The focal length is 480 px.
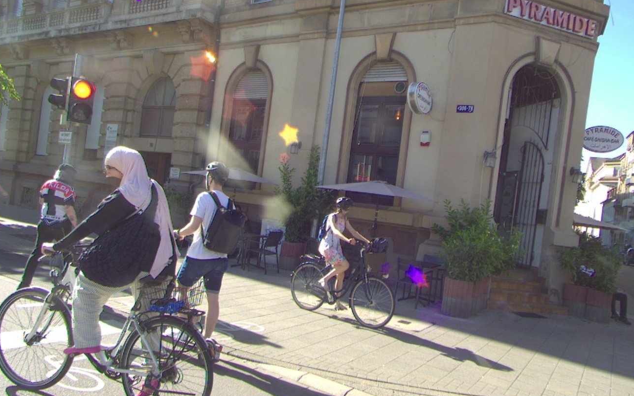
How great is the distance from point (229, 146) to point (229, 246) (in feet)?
31.4

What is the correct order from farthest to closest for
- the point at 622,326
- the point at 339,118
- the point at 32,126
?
the point at 32,126 → the point at 339,118 → the point at 622,326

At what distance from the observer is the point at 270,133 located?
1284cm

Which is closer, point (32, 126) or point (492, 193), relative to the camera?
point (492, 193)

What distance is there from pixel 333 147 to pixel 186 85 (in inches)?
217

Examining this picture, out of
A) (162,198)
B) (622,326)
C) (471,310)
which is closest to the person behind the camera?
(162,198)

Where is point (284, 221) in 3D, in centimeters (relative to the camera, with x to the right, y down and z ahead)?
(-74, 52, 1119)

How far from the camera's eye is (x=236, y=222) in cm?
476

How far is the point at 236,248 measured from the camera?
4.85 metres

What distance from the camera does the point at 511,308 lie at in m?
9.36

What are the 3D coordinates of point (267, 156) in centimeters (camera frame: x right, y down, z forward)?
(-130, -105, 1287)

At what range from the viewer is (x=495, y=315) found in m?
8.73

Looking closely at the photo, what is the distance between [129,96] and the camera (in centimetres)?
1630

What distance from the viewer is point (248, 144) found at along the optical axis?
44.3 ft

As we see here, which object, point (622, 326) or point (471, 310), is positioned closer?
point (471, 310)

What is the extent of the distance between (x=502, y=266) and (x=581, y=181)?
9.24ft

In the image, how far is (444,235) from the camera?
9690 millimetres

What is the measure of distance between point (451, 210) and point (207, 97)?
26.6 feet

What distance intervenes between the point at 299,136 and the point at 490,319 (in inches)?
250

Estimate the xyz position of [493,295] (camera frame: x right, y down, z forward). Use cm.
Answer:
(358, 190, 959)

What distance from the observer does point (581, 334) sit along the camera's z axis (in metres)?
8.16

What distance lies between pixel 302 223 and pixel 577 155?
6.21m

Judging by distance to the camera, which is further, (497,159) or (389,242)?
(389,242)
